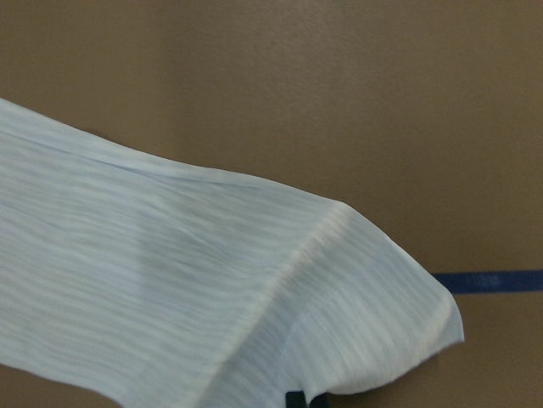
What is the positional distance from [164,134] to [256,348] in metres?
0.113

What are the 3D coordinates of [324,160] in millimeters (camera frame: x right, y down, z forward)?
(25, -21, 192)

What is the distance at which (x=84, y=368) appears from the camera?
7.48 inches

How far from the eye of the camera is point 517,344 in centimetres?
18.1

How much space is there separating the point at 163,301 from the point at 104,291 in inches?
1.17

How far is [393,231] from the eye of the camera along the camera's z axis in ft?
0.617

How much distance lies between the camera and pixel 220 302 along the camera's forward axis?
0.189 meters

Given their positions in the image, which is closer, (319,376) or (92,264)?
(319,376)

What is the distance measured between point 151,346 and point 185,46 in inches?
5.90

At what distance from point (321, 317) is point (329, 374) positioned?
0.080ft

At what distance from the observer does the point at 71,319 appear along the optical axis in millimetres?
192

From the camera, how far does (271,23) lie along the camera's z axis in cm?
19.8

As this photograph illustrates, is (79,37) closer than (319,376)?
No

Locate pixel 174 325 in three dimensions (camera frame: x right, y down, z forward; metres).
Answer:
(-0.047, 0.059, 0.189)

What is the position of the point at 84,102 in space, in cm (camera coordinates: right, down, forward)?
(-9.6, -5.1, 20.0)

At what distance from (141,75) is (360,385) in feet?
0.595

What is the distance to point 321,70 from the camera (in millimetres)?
195

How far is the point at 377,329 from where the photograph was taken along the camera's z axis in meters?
0.177

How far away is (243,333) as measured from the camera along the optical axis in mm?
184

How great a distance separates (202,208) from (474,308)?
0.137m
